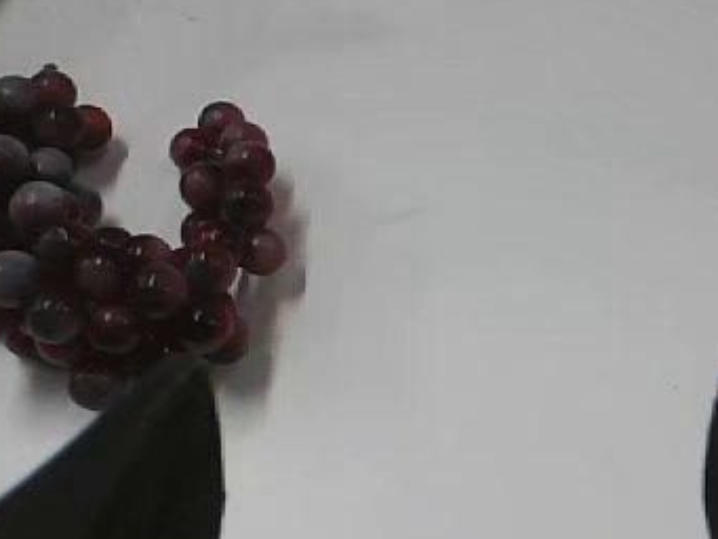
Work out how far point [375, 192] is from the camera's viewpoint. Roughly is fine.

424 mm

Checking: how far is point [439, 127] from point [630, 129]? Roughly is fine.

83 mm

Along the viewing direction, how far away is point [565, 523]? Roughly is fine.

343 mm

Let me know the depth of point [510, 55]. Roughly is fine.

460 mm

